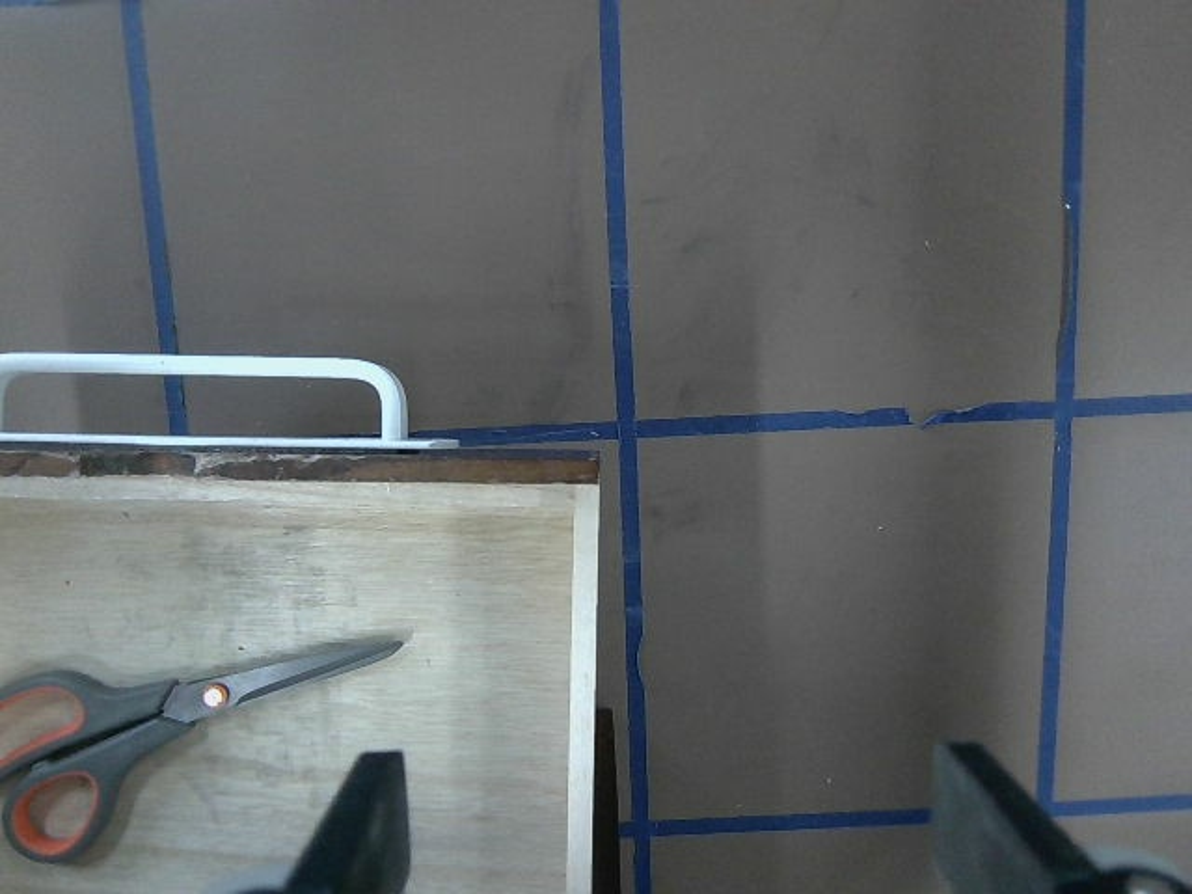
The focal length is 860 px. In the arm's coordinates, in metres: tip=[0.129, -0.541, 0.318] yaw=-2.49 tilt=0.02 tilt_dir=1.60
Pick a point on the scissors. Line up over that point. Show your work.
Scissors: at (170, 716)
Spot straight below the gripper: (630, 489)
Error right in the picture ≈ -0.192 m
Error up in the picture ≈ -0.069 m
Picture right, in the arm's axes = (cos(yaw), sin(yaw)) = (cos(-2.49), sin(-2.49)) = (-0.795, -0.606)
Picture up, in the arm's axes = (-sin(yaw), cos(yaw)) = (0.606, -0.795)
Move = error right × picture right + error up × picture up = -0.192 × (-0.795, -0.606) + (-0.069) × (0.606, -0.795) = (0.111, 0.171) m
Target = tip + move = (0.129, -0.541) + (0.111, 0.171) = (0.240, -0.370) m
Length of the move = √(0.111² + 0.171²) = 0.204 m
Lined up before moving (within 0.02 m)? 0.204 ≥ 0.02, so no
